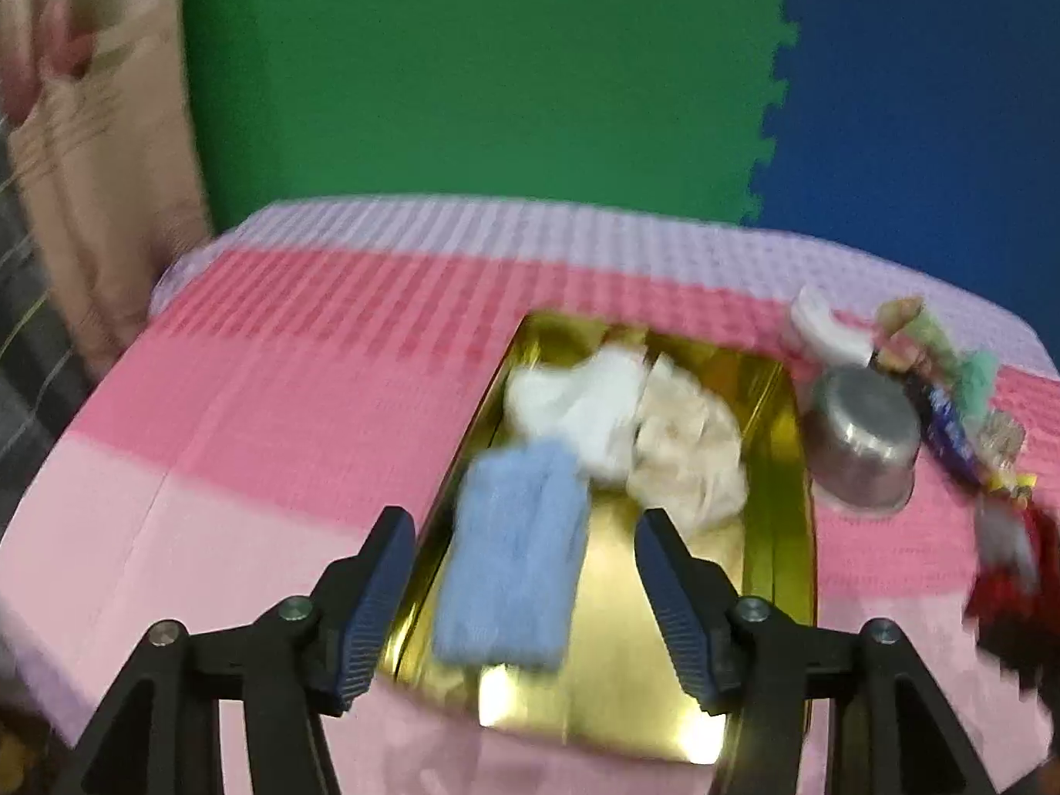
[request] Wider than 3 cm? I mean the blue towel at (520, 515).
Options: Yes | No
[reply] Yes
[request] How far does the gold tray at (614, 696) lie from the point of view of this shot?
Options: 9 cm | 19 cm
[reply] 19 cm
